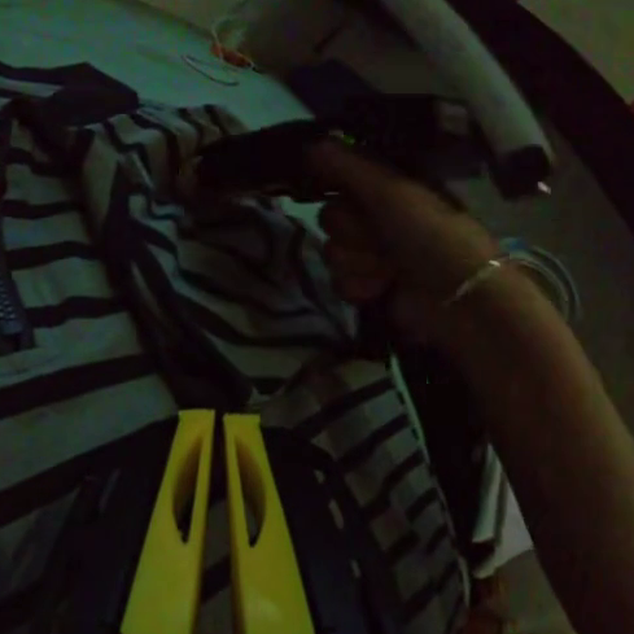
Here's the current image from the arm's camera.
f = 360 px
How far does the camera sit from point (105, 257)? 24.1 cm.
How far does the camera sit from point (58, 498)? 13.3 cm.
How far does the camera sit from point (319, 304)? 38.3 cm.
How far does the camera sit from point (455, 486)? 50.4 cm.
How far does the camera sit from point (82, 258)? 22.5 cm.
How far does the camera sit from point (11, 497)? 11.4 cm.
